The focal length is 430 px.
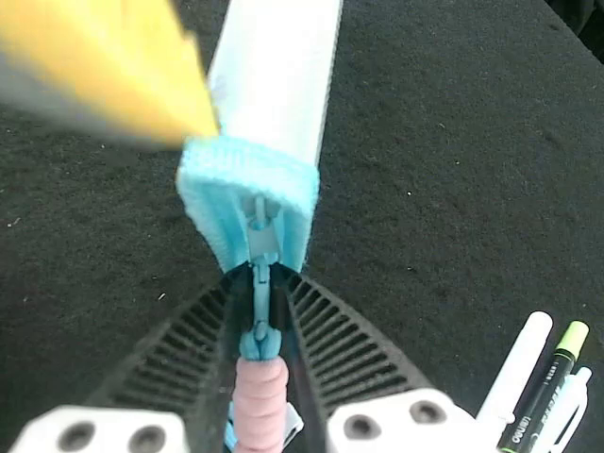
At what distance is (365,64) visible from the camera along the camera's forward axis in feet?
0.906

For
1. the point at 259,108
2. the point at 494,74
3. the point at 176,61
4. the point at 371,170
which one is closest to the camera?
the point at 176,61

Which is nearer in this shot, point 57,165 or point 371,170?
point 57,165

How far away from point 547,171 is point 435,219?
0.351 ft

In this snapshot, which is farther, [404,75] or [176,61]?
[404,75]

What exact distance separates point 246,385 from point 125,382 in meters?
0.049

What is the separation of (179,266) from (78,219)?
0.046 meters

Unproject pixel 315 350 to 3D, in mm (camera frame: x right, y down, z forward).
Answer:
(4, 26, 87)

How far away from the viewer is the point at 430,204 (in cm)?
24.8

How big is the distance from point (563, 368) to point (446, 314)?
73mm

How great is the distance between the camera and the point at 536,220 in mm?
269

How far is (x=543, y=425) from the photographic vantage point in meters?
0.211

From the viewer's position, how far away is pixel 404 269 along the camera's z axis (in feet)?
0.736

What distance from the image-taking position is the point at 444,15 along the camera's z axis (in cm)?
32.4

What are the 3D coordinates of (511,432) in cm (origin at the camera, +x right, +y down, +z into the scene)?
(10.3, 10.1, 20.5)

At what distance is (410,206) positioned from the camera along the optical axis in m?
0.242

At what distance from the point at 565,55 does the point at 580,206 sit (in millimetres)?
149

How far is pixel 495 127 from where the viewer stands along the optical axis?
0.292 m

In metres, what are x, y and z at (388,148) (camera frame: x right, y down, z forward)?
(0.055, -0.044, 0.254)

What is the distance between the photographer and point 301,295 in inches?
4.19

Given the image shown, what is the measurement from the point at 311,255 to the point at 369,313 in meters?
0.040

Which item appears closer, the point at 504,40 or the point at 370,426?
the point at 370,426

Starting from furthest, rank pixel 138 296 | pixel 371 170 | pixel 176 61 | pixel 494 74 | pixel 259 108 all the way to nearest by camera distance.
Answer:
pixel 494 74 > pixel 371 170 > pixel 138 296 > pixel 259 108 > pixel 176 61
